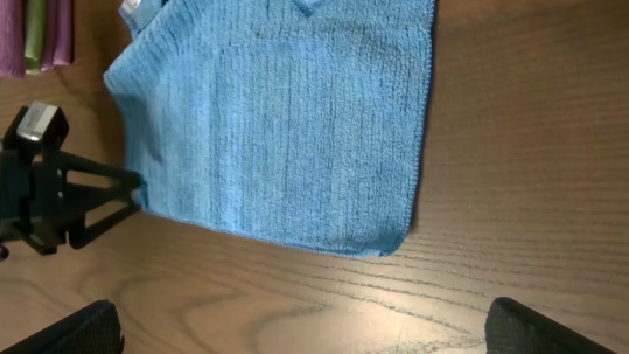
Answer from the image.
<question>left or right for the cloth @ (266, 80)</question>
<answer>left</answer>
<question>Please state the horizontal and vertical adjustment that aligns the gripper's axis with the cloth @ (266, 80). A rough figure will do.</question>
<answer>left: 3 cm / up: 3 cm</answer>
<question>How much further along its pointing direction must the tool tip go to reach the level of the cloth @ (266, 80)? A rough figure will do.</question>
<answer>22 cm</answer>
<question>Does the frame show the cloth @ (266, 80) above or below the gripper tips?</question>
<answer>above</answer>
